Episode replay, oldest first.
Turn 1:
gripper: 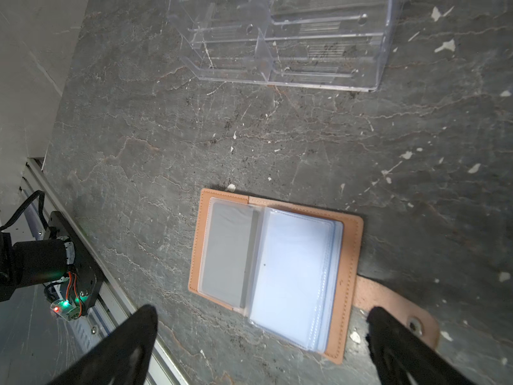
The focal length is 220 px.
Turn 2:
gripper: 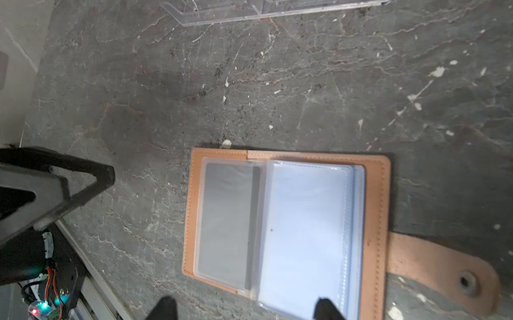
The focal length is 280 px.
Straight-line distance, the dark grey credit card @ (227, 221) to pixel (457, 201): 150 millimeters.
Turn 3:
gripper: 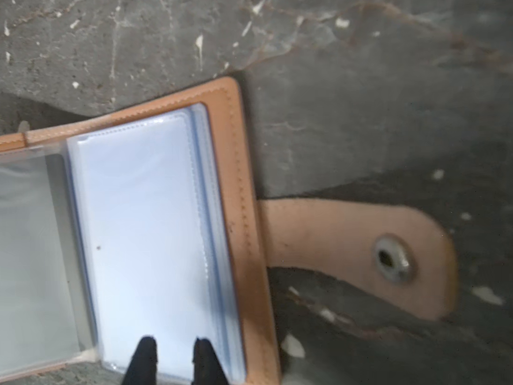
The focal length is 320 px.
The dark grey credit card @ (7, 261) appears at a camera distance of 113 millimeters.
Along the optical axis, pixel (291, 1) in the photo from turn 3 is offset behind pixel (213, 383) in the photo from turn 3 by 26 millimeters.
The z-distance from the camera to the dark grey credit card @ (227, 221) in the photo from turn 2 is 222 millimeters.
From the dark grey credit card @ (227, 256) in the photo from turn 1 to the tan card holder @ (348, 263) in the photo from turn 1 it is 110 millimeters.
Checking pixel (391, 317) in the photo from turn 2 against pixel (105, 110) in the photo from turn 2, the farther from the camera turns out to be pixel (105, 110) in the photo from turn 2.
